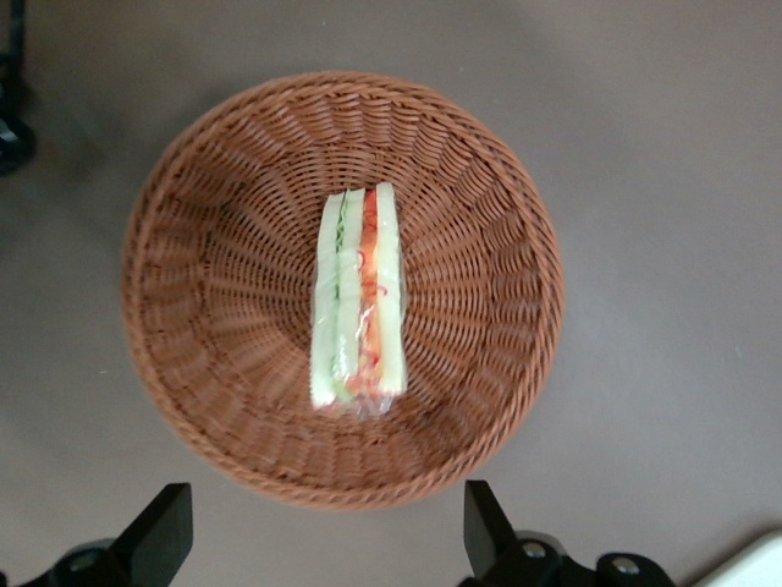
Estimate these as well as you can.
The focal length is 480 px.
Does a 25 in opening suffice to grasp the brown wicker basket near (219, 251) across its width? yes
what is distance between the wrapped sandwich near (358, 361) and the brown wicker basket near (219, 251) 5.4 in
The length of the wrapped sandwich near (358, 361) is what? 5.6 in
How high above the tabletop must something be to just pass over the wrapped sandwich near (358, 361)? 3.7 in
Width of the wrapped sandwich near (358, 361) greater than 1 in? yes
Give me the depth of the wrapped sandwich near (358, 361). 10.6 in
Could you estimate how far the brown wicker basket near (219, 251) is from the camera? 13.0 in
